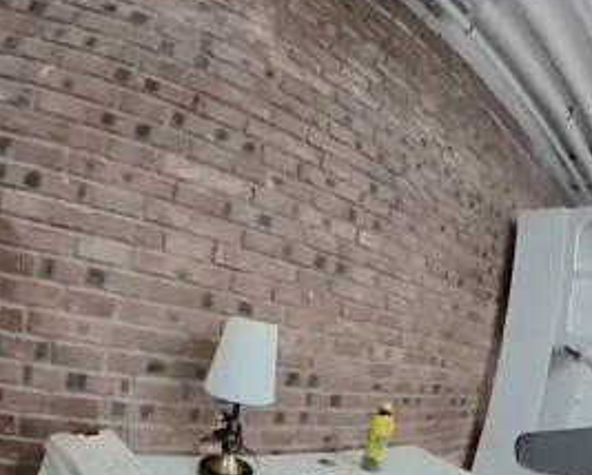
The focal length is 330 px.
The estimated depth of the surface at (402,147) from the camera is 1218 millimeters.
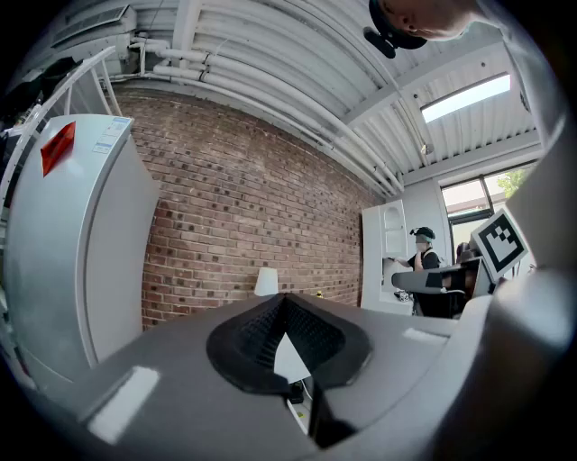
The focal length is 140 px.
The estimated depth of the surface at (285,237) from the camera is 1124 millimeters.
